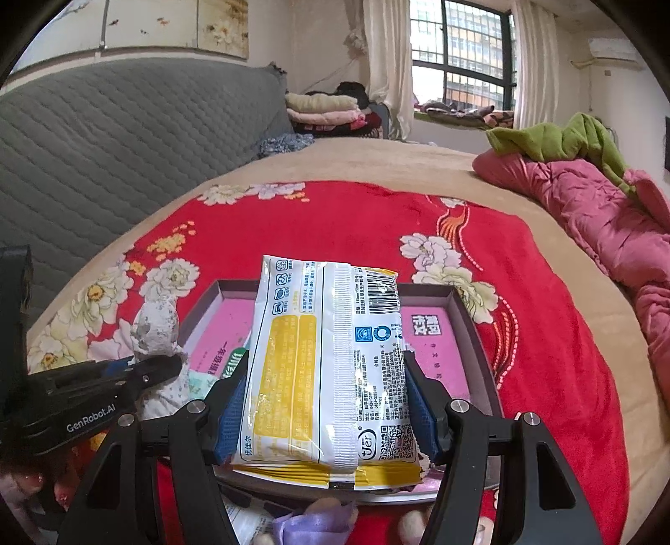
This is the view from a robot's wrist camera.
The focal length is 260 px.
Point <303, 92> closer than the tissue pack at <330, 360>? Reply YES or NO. NO
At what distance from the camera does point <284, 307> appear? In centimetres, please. 11.9 centimetres
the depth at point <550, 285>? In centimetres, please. 31.3 centimetres
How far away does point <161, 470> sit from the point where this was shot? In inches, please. 5.5 inches
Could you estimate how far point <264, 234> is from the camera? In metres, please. 0.443 metres
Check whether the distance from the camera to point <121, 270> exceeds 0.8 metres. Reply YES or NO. NO
